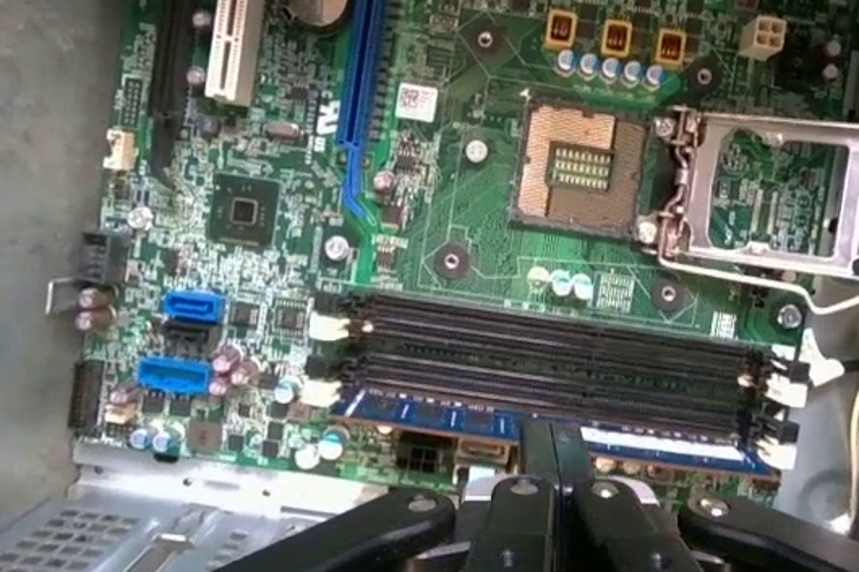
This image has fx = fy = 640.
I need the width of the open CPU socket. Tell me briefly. 4.0 cm, roughly.
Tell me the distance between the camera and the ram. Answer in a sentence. Its depth is about 19.7 cm.
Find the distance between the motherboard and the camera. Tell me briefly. Maybe 21.6 cm.
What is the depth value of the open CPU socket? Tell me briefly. Close to 21.6 cm.
